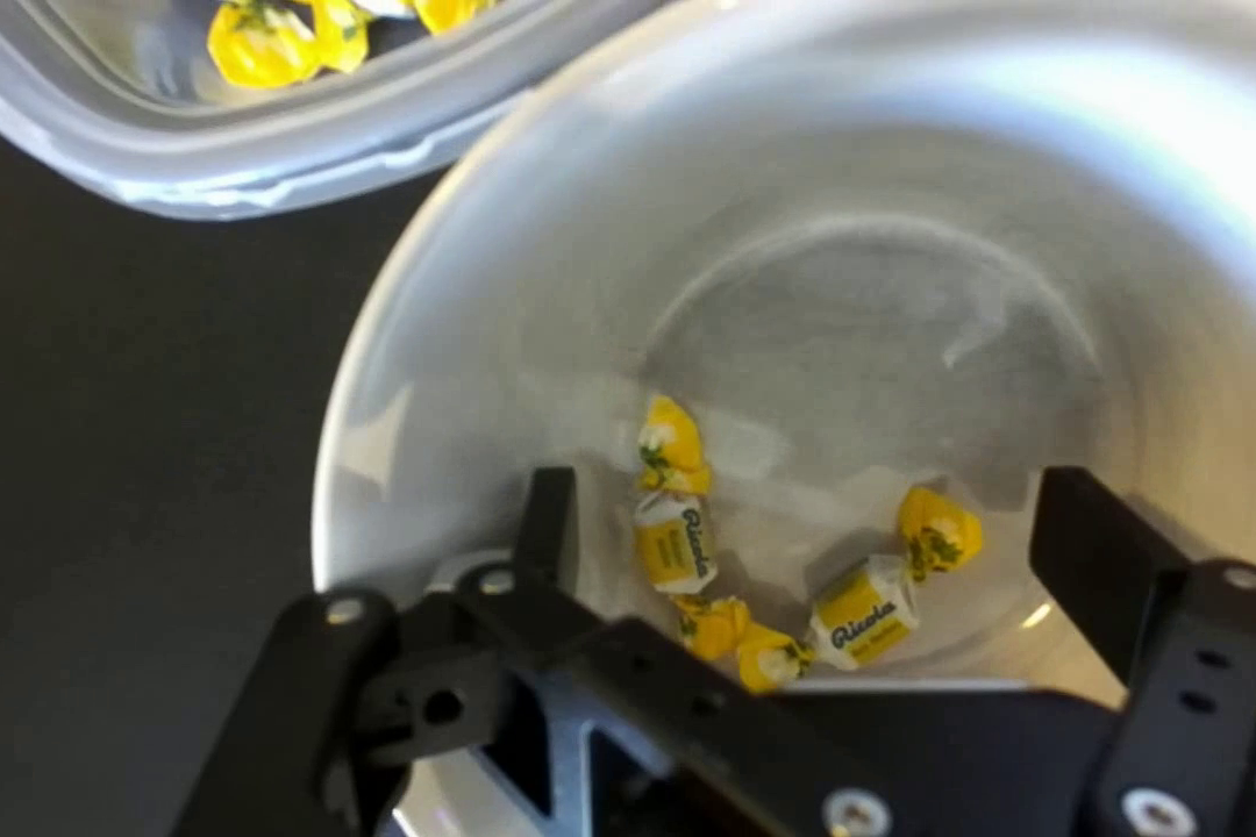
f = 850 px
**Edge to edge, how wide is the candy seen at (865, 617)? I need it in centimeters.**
1.8 cm

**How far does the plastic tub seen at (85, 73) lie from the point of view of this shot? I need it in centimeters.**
14.4 cm

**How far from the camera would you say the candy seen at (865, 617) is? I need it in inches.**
7.1 in

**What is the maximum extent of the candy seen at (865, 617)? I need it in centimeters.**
2.5 cm

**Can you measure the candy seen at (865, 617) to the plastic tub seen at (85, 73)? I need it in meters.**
0.176 m

